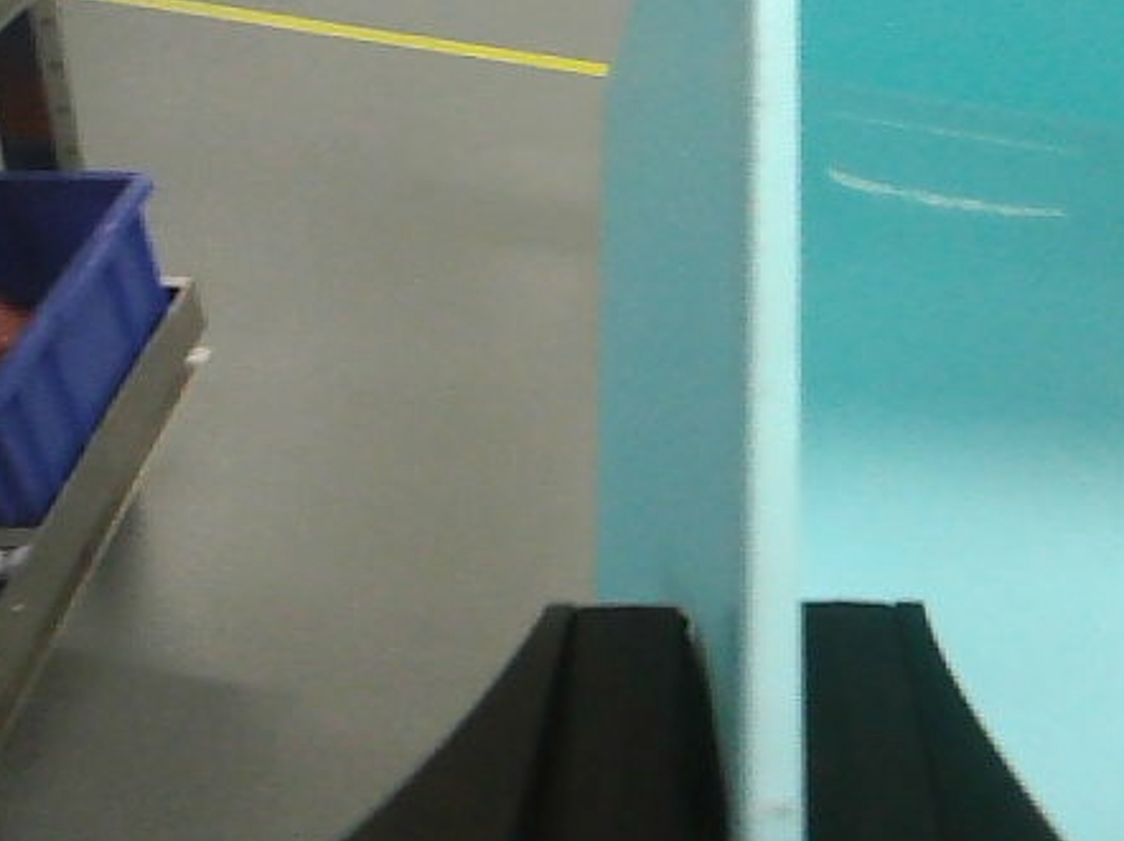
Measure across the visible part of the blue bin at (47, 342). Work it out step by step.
Actual span ≈ 40.9 cm
Endpoints: (47, 176), (47, 509)
Apparent span = 509 - 176 = 333 px
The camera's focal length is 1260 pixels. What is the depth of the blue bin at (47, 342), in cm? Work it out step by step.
Distance from the camera = focal length * actual span / apparent span = 1260 * 40.9 / 333 = 154.8 cm
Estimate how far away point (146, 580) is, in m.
1.527
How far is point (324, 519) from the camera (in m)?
1.527
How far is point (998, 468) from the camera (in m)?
0.236
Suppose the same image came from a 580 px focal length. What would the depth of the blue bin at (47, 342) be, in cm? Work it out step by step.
Distance from the camera = focal length * actual span / apparent span = 580 * 40.9 / 333 = 71.2 cm
